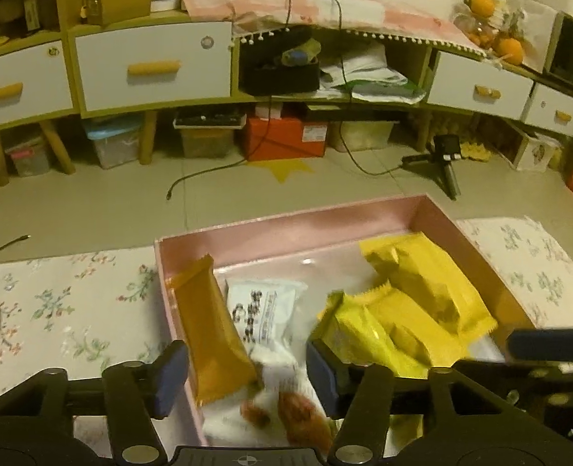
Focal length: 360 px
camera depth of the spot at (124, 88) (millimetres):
758
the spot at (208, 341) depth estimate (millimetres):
206
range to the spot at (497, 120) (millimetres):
1283
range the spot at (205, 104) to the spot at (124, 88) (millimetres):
218
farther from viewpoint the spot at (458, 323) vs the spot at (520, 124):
spot at (520, 124)
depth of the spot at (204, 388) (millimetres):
178
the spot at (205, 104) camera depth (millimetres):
894
